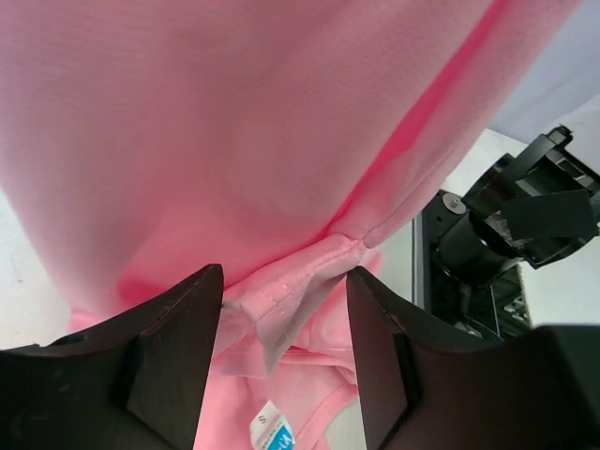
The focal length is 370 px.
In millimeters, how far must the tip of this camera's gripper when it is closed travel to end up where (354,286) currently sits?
35

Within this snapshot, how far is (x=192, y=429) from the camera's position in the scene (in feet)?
0.36

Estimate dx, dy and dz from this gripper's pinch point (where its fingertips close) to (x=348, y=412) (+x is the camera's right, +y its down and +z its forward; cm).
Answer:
(4.1, 11.0, 10.3)

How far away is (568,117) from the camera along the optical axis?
9.60 inches

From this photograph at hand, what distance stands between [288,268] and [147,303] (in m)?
0.05

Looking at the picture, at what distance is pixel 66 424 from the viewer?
57mm

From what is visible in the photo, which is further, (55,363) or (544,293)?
(544,293)

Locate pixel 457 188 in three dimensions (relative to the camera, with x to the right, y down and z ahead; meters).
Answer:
(0.197, -0.051, 0.444)

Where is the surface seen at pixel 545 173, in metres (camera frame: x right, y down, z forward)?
(0.171, -0.039, 0.249)

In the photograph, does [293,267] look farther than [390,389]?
Yes

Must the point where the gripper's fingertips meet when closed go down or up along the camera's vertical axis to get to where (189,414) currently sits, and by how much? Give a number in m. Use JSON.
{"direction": "down", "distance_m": 0.038}

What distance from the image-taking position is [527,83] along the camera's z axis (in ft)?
1.65

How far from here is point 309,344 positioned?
0.774ft

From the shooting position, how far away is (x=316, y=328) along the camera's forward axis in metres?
0.23

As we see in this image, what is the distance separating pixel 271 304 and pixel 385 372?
6.0 centimetres

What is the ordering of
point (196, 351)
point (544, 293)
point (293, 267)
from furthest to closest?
point (544, 293), point (293, 267), point (196, 351)

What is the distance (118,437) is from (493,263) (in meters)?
0.32

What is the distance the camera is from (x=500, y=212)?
0.873 ft

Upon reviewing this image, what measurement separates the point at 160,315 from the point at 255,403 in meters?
0.15

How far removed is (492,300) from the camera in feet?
1.14

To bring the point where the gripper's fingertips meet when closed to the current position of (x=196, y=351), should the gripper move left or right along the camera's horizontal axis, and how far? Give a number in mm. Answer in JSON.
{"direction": "left", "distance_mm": 26}

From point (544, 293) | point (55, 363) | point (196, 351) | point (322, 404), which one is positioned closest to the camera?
point (55, 363)

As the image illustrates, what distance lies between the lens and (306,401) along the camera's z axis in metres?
0.24

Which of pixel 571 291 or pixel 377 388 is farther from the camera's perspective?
pixel 571 291

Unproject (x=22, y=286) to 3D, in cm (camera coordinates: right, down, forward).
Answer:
(-18.0, 3.7, 23.8)

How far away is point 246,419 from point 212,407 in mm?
21

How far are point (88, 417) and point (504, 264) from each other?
0.33 m
